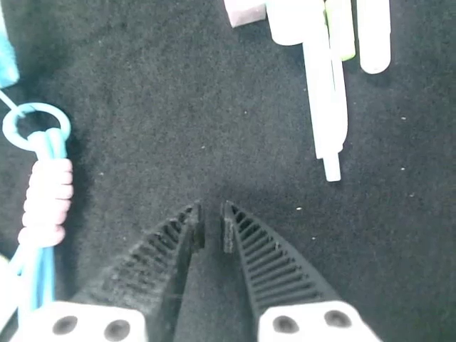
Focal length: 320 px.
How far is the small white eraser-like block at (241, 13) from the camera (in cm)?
13.9
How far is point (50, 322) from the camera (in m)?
0.073
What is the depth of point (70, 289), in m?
0.139
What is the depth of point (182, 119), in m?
0.143
